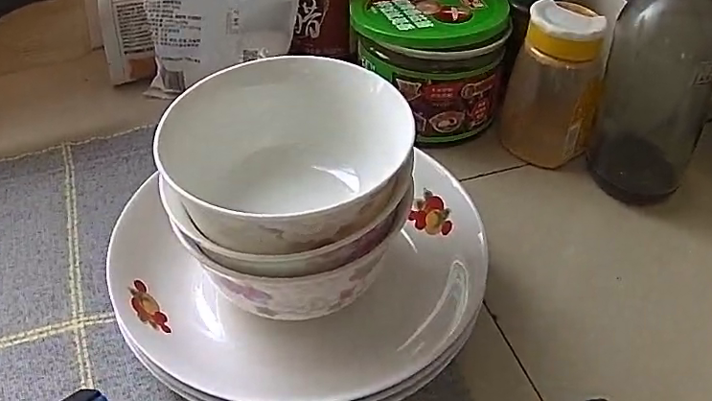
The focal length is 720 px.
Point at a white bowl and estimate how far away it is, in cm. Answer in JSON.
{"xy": [282, 155], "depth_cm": 33.2}
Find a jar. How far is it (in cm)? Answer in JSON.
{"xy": [430, 35], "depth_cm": 40.2}
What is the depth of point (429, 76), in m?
0.417
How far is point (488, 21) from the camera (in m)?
0.413
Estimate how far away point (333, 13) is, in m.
0.473
